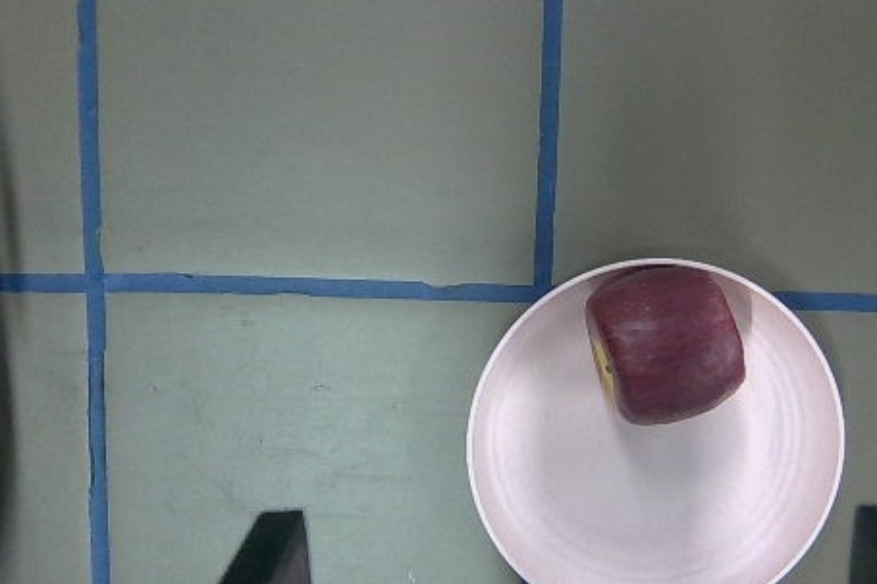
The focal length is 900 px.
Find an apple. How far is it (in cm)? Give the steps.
Location: (662, 326)
Edges: (647, 268), (685, 417)
Span in pixels = √((685 − 647)² + (417 − 268)²) = 154 px
Physical span ≈ 7.4 cm
Depth = focal length × physical span / span in pixels = 900 × 7.4 / 154 = 43.2 cm
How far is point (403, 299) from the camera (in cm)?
48.8
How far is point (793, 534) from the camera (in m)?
0.487
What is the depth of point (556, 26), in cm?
47.0
